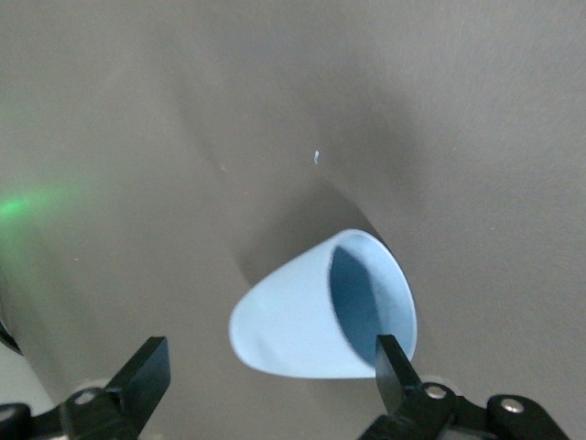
Along the approach direction, how far is the cup at (309,321) past the fingertips? Use centimeters. Reply in plain English. Answer: About 1.8 cm along the axis.
What lateral offset separates the cup at (309,321) from the gripper's fingertips? Use centimeters. Reply in plain English. Answer: 1.7 cm to the right.
Would the jaws have to travel up or down in the wrist-cam image to be aimed directly at the cup at (309,321)? Reply in plain English. Answer: Go up.
